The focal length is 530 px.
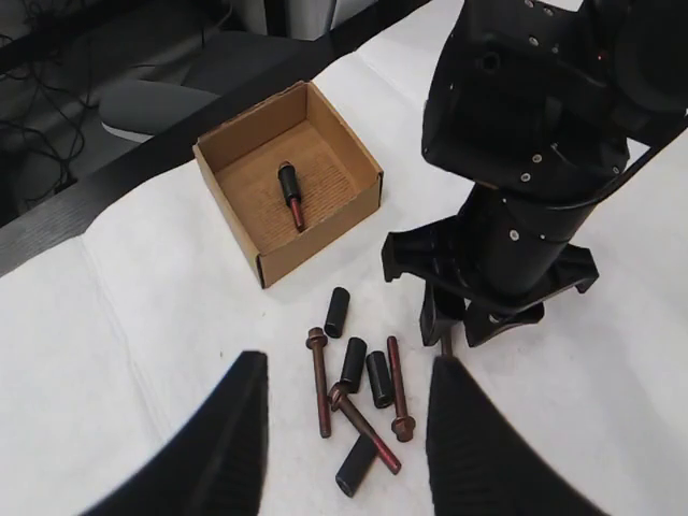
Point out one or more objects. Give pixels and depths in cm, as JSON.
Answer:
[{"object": "cardboard box", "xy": [324, 230], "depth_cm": 45.5}]

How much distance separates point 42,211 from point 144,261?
131mm

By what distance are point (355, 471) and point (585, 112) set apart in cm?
25.6

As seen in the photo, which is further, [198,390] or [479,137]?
[198,390]

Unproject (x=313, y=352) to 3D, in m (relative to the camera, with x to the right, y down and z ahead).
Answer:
(-0.024, 0.088, 0.404)

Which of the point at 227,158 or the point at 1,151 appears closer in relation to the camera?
the point at 227,158

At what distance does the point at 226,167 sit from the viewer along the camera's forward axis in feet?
1.78

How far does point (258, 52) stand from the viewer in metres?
1.06

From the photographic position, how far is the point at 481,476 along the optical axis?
0.08 meters

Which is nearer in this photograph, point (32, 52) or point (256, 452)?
point (256, 452)

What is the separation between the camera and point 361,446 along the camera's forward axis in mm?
356

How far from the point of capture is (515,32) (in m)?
0.21

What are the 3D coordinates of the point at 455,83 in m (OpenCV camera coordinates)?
(0.045, -0.062, 0.218)

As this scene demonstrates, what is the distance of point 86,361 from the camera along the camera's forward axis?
0.42 meters

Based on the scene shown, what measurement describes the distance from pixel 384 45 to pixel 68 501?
1.850 ft

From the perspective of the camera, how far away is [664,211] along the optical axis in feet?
1.57

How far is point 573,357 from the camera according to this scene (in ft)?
1.29

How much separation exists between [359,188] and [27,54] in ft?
5.36
